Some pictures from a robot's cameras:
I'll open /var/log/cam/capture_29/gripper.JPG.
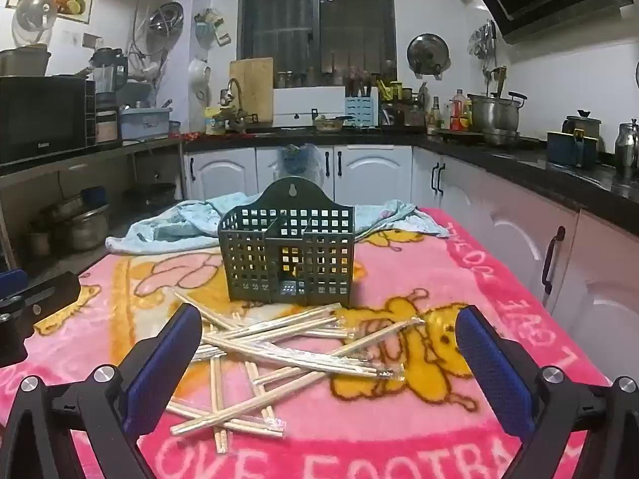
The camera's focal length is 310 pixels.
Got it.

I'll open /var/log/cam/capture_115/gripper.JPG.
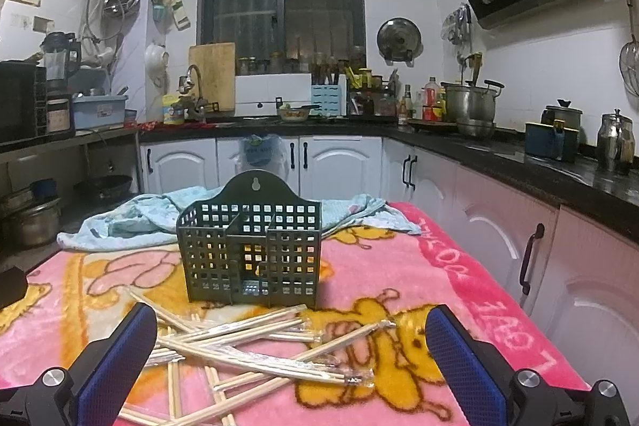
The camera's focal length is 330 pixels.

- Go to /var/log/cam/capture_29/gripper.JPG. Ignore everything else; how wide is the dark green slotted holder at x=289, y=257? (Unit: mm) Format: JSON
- {"estimate_mm": 176}
